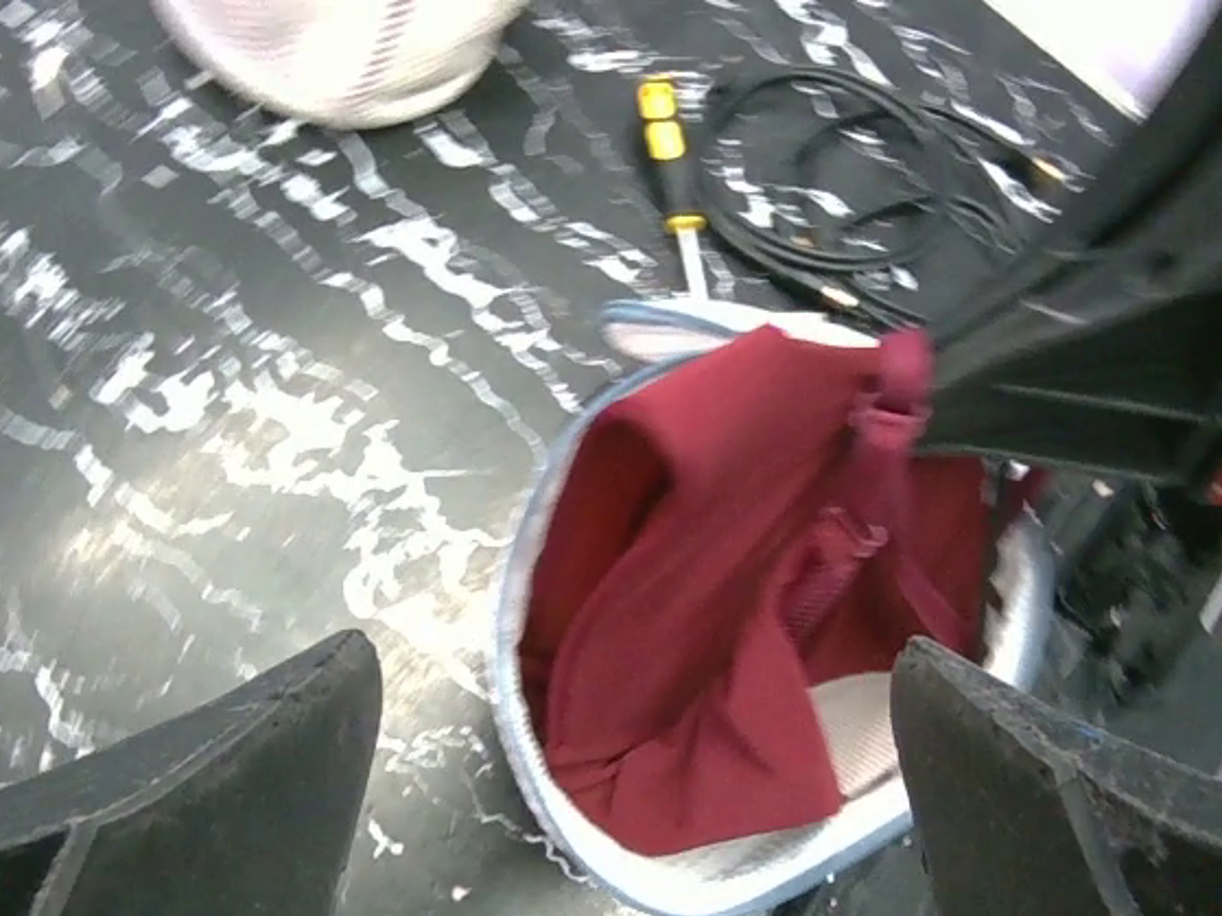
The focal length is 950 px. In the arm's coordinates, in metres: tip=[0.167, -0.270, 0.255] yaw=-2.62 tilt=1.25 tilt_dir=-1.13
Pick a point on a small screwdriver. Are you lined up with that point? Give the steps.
Small screwdriver: pixel (667, 147)
Going straight down, the gripper lands at: (531, 755)
Gap right in the picture ≈ 0.066 m
Gap up in the picture ≈ 0.309 m
Picture right, in the arm's axes = (cos(yaw), sin(yaw)) = (cos(-2.62), sin(-2.62)) = (-0.867, -0.498)
Picture up, in the arm's axes = (-sin(yaw), cos(yaw)) = (0.498, -0.867)
Move = gap right × picture right + gap up × picture up = 0.066 × (-0.867, -0.498) + 0.309 × (0.498, -0.867) = (0.097, -0.301) m
Target = tip + move = (0.167, -0.270) + (0.097, -0.301) = (0.264, -0.571) m
Length of the move = √(0.097² + (-0.301)²) = 0.316 m
Lined up (within 0.02 m)? 0.316 ≥ 0.02, so no
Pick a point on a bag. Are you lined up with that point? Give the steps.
Bag: pixel (764, 545)
Going straight down, the gripper lands at: (531, 755)
Gap right in the picture ≈ 0.046 m
Gap up in the picture ≈ 0.042 m
Picture right, in the arm's axes = (cos(yaw), sin(yaw)) = (cos(-2.62), sin(-2.62)) = (-0.867, -0.498)
Picture up, in the arm's axes = (-sin(yaw), cos(yaw)) = (0.498, -0.867)
Move = gap right × picture right + gap up × picture up = 0.046 × (-0.867, -0.498) + 0.042 × (0.498, -0.867) = (-0.019, -0.059) m
Target = tip + move = (0.167, -0.270) + (-0.019, -0.059) = (0.148, -0.329) m
Length of the move = √((-0.019)² + (-0.059)²) = 0.062 m
Lined up (within 0.02 m)? 0.062 ≥ 0.02, so no
